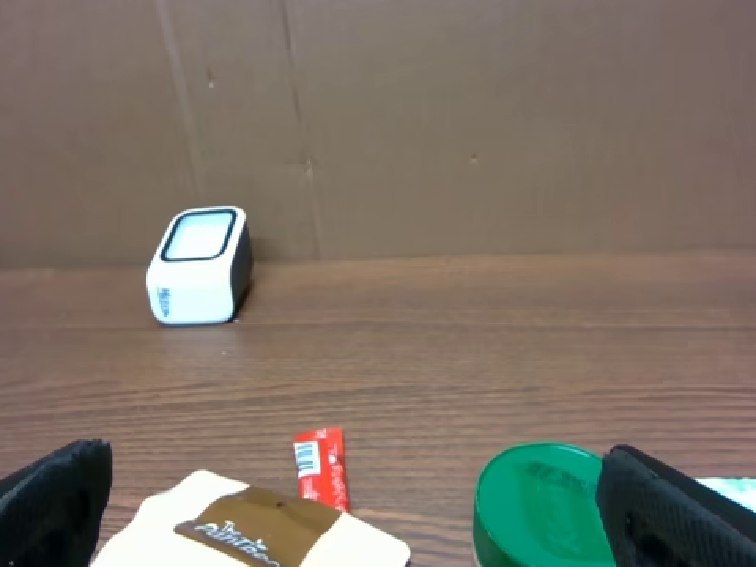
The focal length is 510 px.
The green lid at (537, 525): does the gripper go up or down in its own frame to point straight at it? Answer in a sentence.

In the gripper frame, pointing straight at the green lid at (537, 525) requires the gripper to move down.

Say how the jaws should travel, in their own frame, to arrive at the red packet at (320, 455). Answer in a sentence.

Using the gripper's own axes, the move from the fingertips to the red packet at (320, 455) is 2.5 cm left, 17.4 cm down and 18.7 cm forward.

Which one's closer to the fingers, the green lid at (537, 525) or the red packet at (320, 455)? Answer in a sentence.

Given the green lid at (537, 525) and the red packet at (320, 455), the closer one to the gripper is the green lid.

